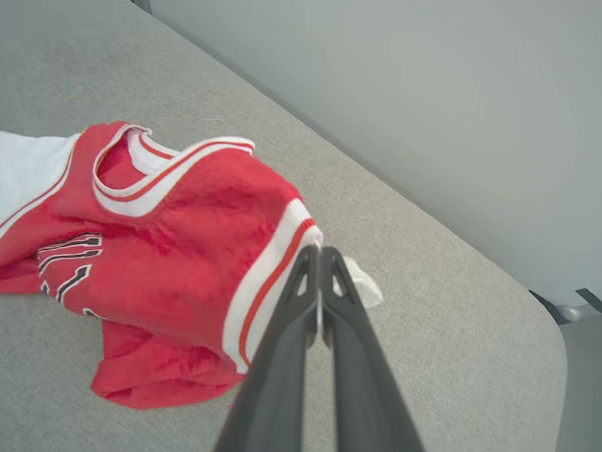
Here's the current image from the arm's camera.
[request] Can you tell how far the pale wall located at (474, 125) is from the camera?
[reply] 448 millimeters.
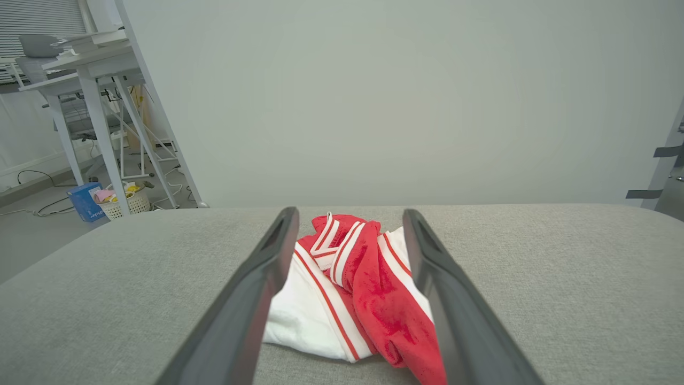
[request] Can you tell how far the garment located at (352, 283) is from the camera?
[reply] 232 millimeters.
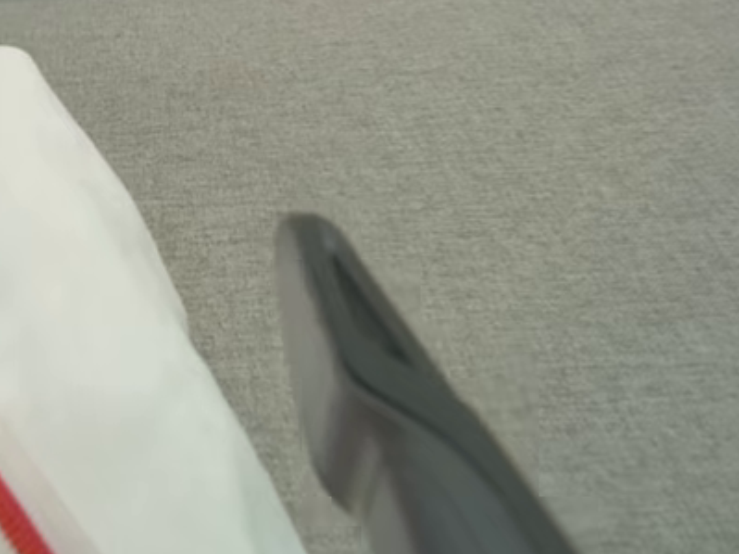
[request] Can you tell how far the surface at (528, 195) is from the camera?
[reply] 248 millimeters.
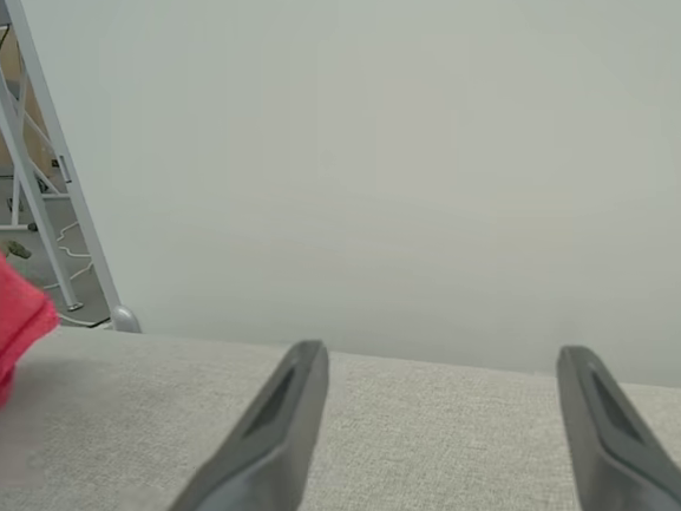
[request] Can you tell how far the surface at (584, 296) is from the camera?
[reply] 519 millimeters.
